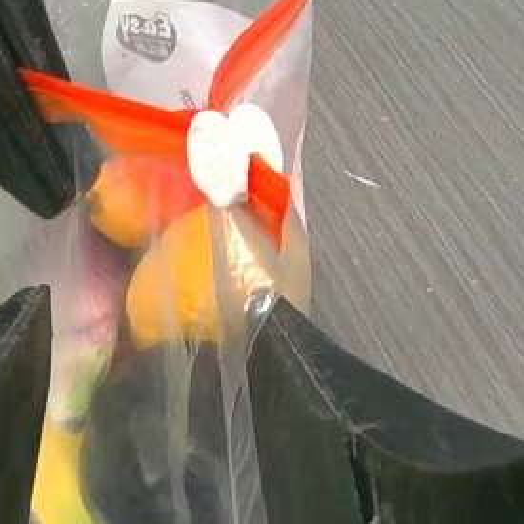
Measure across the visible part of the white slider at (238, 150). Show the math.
Real size ≈ 1.6 cm
Opposite edges: (188, 167), (279, 137)
Apparent size = √((279 - 188)² + (167 - 137)²) = 96 px
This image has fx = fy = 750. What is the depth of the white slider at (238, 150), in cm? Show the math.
Depth = focal length × real size / apparent size = 750 × 1.6 / 96 = 12.5 cm
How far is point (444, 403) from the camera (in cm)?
37.5
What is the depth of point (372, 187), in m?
0.459
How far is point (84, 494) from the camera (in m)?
0.194
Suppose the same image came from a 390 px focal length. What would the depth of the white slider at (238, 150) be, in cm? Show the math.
Depth = focal length × real size / apparent size = 390 × 1.6 / 96 = 6.5 cm
